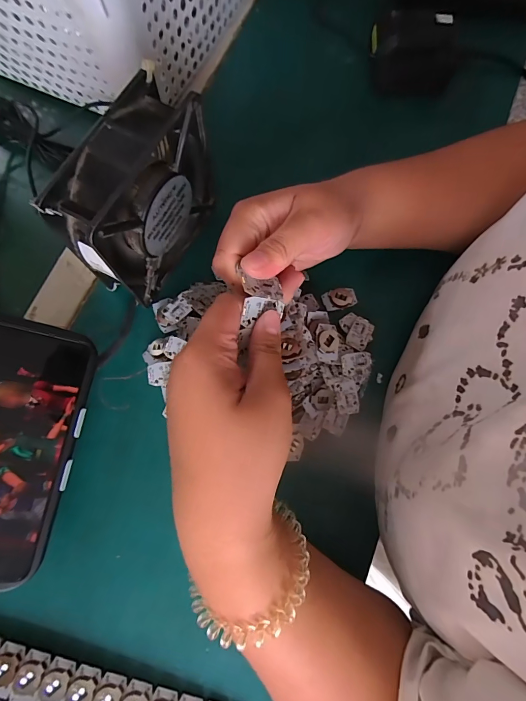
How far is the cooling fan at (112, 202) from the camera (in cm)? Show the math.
Opposite edges: (199, 98), (78, 258)
Actual size ≈ 15.0 cm
Apparent size = √((199 - 78)² + (258 - 98)²) = 201 px
Focal length ≈ 350 px
Distance = focal length × actual size / apparent size = 350 × 15.0 / 201 = 26.1 cm
